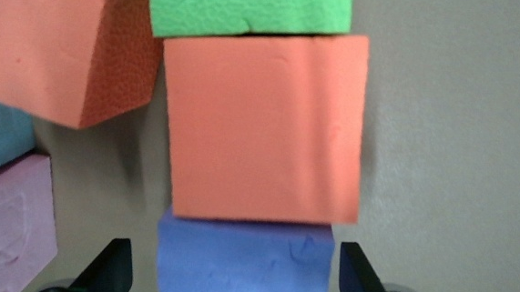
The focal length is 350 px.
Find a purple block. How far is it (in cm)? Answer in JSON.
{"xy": [239, 281], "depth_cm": 12.1}
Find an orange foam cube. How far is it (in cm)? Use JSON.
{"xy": [62, 49], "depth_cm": 10.9}
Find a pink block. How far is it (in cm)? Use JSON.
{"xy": [10, 227], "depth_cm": 15.9}
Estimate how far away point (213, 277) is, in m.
0.122
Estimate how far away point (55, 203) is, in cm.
19.0
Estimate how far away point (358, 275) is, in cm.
12.2
